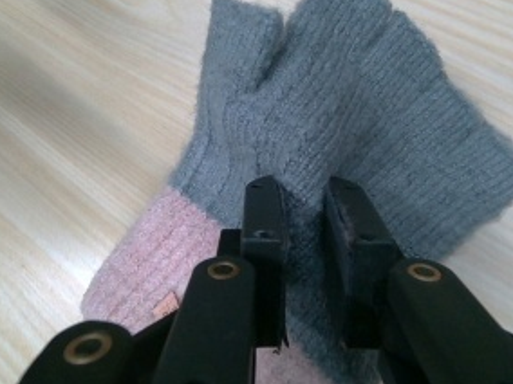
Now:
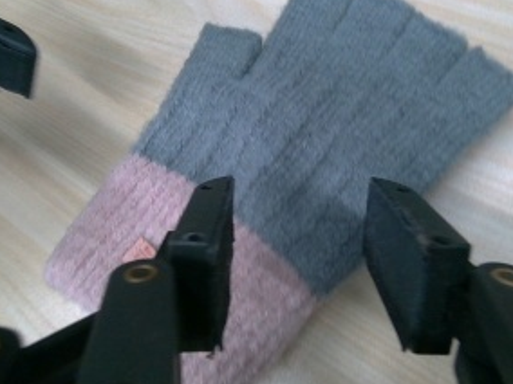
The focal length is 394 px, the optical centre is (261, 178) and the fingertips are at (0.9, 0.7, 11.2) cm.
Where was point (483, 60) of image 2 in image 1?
[494, 140]
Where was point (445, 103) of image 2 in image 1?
[454, 176]
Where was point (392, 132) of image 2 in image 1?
[397, 198]
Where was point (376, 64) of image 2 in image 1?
[395, 122]
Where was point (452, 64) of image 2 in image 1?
[464, 138]
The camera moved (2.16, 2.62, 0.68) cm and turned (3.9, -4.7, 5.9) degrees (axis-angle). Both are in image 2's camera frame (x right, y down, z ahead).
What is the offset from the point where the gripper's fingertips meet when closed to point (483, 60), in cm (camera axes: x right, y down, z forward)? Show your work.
In image 1: (494, 140)
Lens distortion: small
With the camera's turn undone = (494, 140) rotated by (-3.9, 4.7, -5.9) degrees = (534, 139)
Shift in y = 139 − 60 = 79 px
Pixels from centre = 139 − 178 = -39 px
Depth = (focal length × move down − pixels from centre × move ahead) / shift = (394 × 2.62 − (-39) × 0.68) / 79 = (1032.28 − (-26.52)) / 79 = 1058.8 / 79 = 13.4 cm
Right of the camera = (x − centre x) × depth / focal length = (483 − 261) × 13.4 / 394 = 7.6 cm
Down from the camera = (y − centre y) × depth / focal length = (60 − 178) × 13.4 / 394 = -4.0 cm
From the fingertips = (right, down, depth) − fingertips = (7.6, -4.0, 13.4) − (0.9, 0.7, 11.2) = (6.7, -4.7, 2.2) cm
Is that point where the fingertips would close? no
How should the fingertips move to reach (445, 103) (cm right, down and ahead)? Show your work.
In image 1: (454, 176)
Lens distortion: small
With the camera's turn undone = (454, 176) rotated by (-3.9, 4.7, -5.9) degrees = (496, 181)
Shift in y = 181 − 103 = 78 px
Pixels from centre = 181 − 178 = 3 px
Depth = (focal length × move down − pixels from centre × move ahead) / shift = (394 × 2.62 − 3 × 0.68) / 78 = (1032.28 − 2.04) / 78 = 1030.24 / 78 = 13.2 cm
Right of the camera = (x − centre x) × depth / focal length = (445 − 261) × 13.2 / 394 = 6.2 cm
Down from the camera = (y − centre y) × depth / focal length = (103 − 178) × 13.2 / 394 = -2.5 cm
From the fingertips = (right, down, depth) − fingertips = (6.2, -2.5, 13.2) − (0.9, 0.7, 11.2) = (5.3, -3.2, 2.0) cm
Is that point where the fingertips would close? no
